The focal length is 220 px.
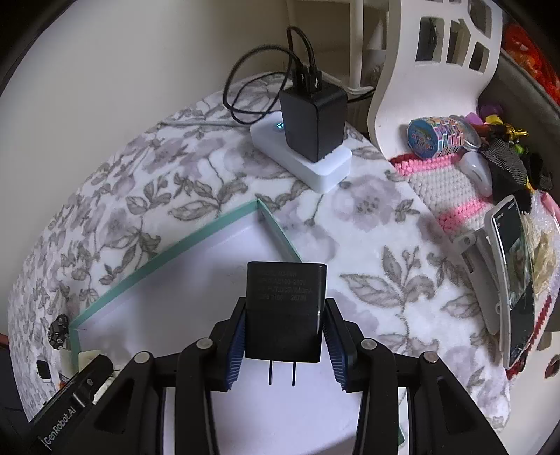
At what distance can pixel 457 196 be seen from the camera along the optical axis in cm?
20.2

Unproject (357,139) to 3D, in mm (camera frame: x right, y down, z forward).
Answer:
(90, -131, 229)

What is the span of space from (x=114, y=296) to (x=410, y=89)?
399 millimetres

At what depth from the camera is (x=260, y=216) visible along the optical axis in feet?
0.63

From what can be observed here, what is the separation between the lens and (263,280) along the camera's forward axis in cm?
10.7

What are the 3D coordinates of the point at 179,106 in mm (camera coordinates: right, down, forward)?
(-214, -287, 336)

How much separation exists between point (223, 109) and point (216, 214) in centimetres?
21.0

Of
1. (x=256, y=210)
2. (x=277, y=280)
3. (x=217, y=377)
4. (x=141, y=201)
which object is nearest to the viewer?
(x=217, y=377)

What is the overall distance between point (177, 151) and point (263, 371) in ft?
0.97

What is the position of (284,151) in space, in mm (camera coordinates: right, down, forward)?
(1, -94, 198)

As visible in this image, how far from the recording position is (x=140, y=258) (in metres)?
0.20

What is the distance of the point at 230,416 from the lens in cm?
13.6

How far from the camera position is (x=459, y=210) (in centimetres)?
19.3

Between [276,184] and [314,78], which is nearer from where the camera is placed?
[314,78]

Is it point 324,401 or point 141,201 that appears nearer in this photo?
point 324,401

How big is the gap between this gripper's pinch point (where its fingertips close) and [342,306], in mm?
58

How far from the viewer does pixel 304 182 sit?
20.9cm

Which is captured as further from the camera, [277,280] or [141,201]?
[141,201]

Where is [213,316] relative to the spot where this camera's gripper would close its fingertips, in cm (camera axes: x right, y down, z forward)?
(-6.1, 2.3, 4.1)

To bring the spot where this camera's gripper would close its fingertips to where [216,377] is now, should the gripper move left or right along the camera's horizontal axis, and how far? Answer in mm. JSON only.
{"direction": "left", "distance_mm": 24}

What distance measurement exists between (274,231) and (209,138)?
182mm

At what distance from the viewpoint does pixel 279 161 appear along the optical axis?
0.22 metres

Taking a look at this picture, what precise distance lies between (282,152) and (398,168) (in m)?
0.13

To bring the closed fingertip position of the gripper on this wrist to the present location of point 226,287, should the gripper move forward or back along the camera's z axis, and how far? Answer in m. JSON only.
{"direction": "forward", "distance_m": 0.049}

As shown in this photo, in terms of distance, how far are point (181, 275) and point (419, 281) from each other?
0.715 ft

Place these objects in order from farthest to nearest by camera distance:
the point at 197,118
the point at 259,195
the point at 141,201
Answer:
the point at 197,118, the point at 141,201, the point at 259,195

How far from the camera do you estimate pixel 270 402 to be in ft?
0.46
